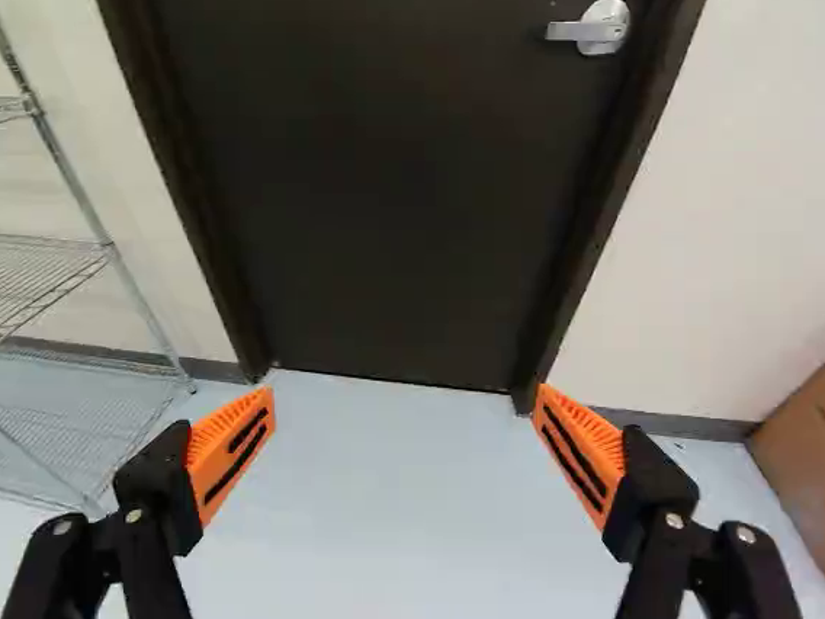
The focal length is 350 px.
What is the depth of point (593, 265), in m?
0.743
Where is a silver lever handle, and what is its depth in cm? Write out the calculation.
Location: (590, 28)
Edge pixels: (546, 26), (629, 26)
Size in pixels = 629 − 546 = 83 px
Real size ≈ 12.6 cm
Distance from the camera = focal length × real size / size in pixels = 350 × 12.6 / 83 = 53.1 cm
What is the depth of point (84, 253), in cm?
90.1
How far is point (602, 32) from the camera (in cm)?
53.8
